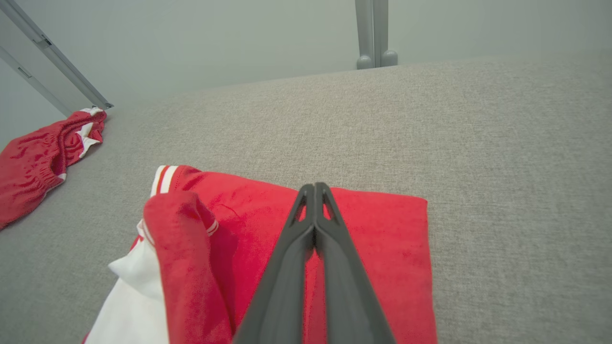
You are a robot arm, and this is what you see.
Q1. Does the gap between the lens and the spot at (519, 39) exceed 0.2 m?
a) No b) Yes
A1. b)

Q2. What's the distance to the spot at (352, 98) from the camera position?
a) 0.132 m b) 0.267 m c) 0.065 m d) 0.032 m
A2. b)

Q3. Judging from the image, how far is the spot at (519, 320) from the spot at (123, 111)?
a) 0.564 m b) 0.370 m c) 0.242 m
A3. a)

Q4. Estimate depth: the spot at (519, 320).
a) 0.114 m b) 0.293 m c) 0.072 m d) 0.183 m
A4. a)

